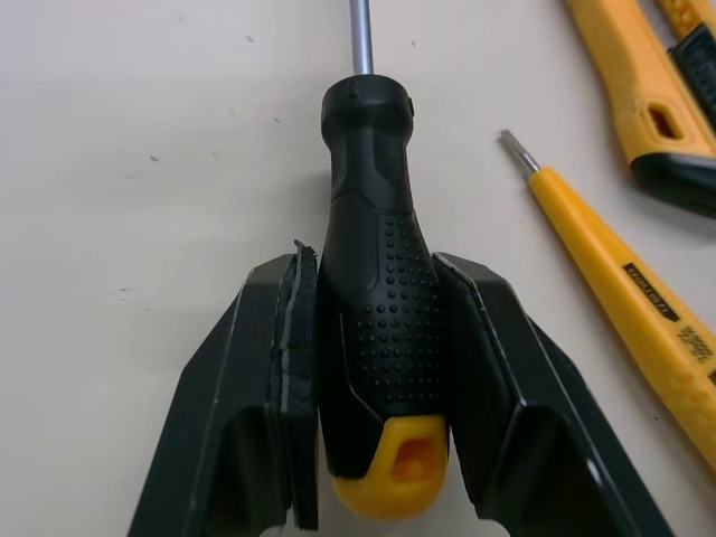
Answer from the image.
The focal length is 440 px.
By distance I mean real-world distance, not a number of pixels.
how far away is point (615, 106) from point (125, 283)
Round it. around 0.15 m
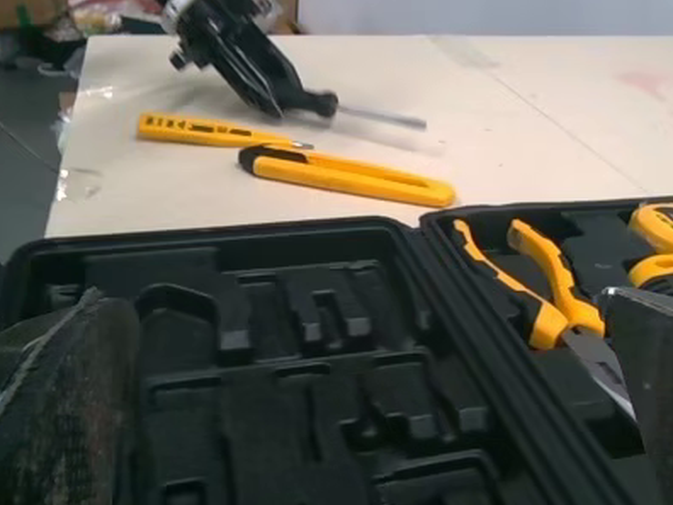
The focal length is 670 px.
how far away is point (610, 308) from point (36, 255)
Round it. around 0.27 m
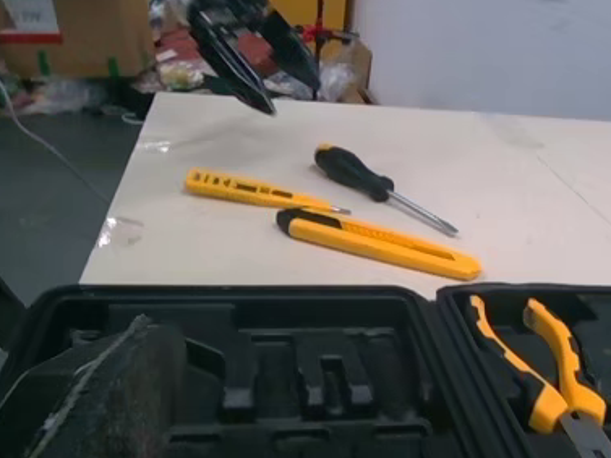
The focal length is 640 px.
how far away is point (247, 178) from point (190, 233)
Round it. around 0.10 m
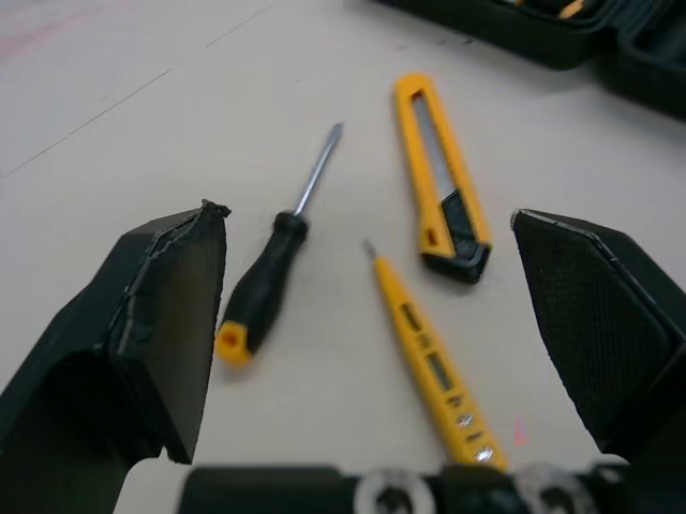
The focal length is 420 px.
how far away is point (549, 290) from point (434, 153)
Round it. around 0.20 m
